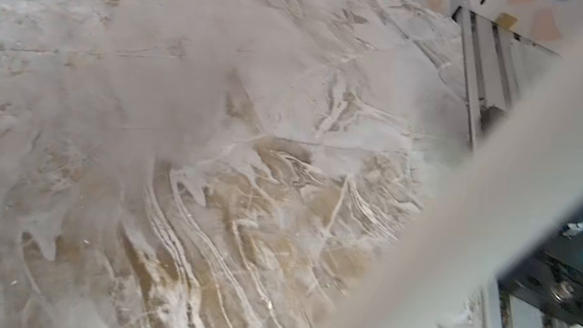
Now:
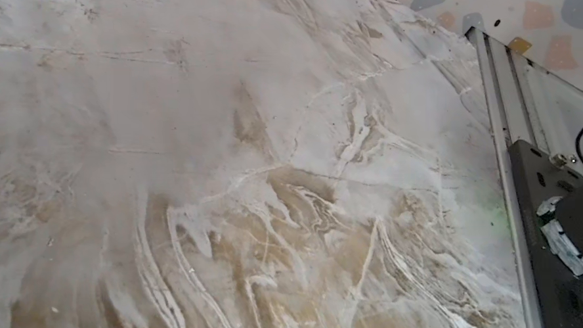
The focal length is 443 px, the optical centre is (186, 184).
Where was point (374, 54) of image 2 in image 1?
[357, 38]
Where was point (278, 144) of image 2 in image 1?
[264, 119]
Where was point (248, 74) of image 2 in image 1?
[239, 62]
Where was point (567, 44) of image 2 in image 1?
[550, 16]
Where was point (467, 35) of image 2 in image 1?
[454, 14]
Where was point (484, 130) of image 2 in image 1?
[460, 100]
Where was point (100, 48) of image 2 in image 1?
[113, 48]
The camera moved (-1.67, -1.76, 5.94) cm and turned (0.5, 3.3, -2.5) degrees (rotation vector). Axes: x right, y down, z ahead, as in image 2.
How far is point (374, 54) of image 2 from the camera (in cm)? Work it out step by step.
In image 1: (357, 38)
Lens distortion: small, but non-square pixels can throw off triangulation
Depth: about 39.6 cm
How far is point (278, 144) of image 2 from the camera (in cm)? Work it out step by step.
In image 1: (264, 119)
Lens distortion: small
With the camera's turn undone = (264, 119) rotated by (-0.5, -3.3, 2.5) degrees = (240, 126)
Disparity in x = 240 - 278 = -38 px
Pixels from centre = 240 - 186 = 54 px
Depth = (focal length * move right - pixels from centre * move ahead) / disparity = (443 * (-1.67) - 54 * 5.94) / (-38) = (-739.81 - 320.76) / (-38) = -1060.57 / (-38) = 27.9 cm
